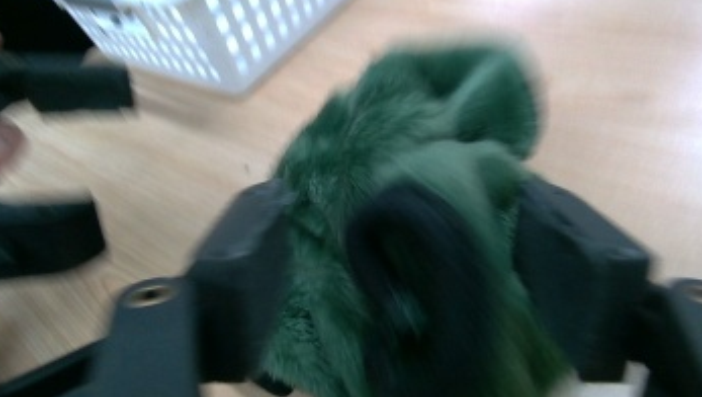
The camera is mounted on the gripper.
The estimated depth of the point at <611, 100> from the camera is 0.229 metres.
Measured from the camera, the farther of the point at <203, 161> and the point at <575, 124> is the point at <203, 161>.
Measured from the camera, the point at <668, 325> is 0.059 metres away.
The depth of the point at <118, 209> is 0.276 metres.
